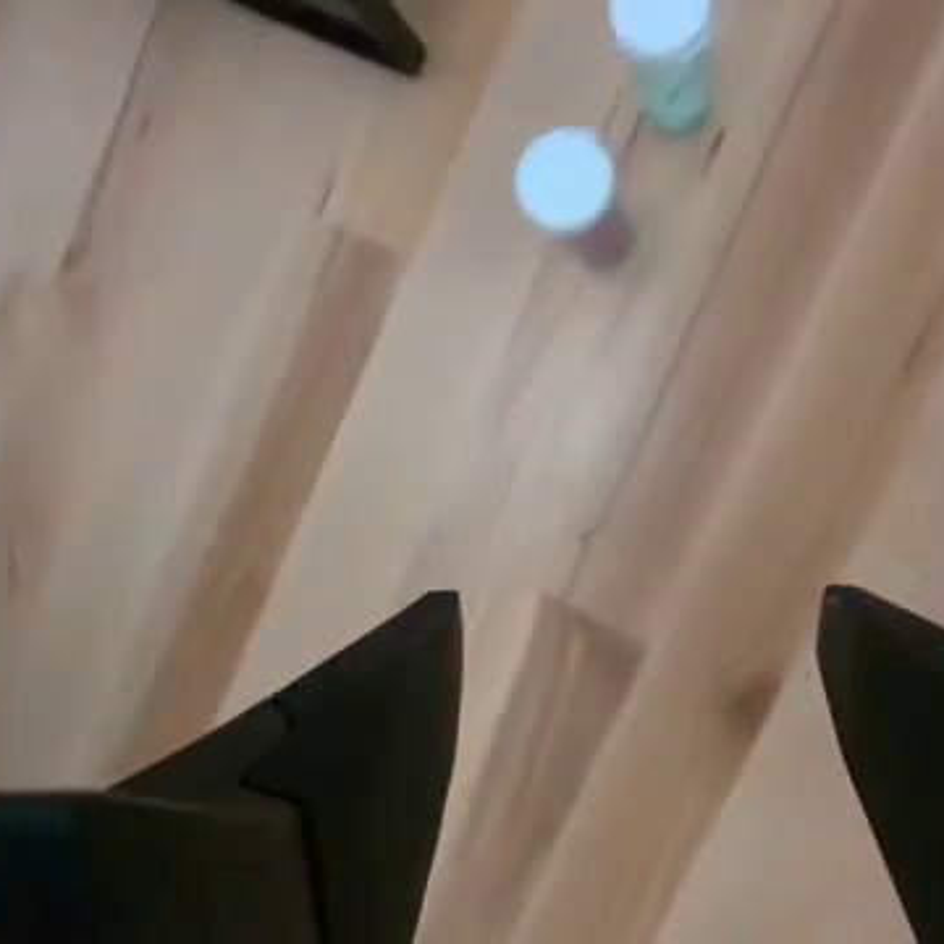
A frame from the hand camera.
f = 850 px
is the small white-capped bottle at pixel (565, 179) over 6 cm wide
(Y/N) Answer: N
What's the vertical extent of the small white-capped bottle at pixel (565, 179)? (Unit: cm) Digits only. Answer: 6
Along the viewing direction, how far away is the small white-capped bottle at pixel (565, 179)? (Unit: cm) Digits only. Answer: 22
